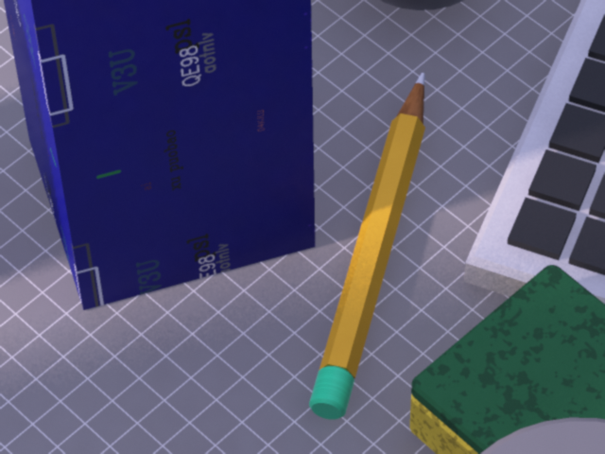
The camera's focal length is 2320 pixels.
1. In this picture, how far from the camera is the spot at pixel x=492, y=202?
The camera depth at the spot at pixel x=492, y=202 is 692mm.
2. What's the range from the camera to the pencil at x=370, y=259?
The camera depth at the pencil at x=370, y=259 is 684mm.
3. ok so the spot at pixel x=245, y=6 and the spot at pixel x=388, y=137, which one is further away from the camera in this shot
Of the spot at pixel x=245, y=6 and the spot at pixel x=388, y=137, the one farther from the camera is the spot at pixel x=388, y=137.
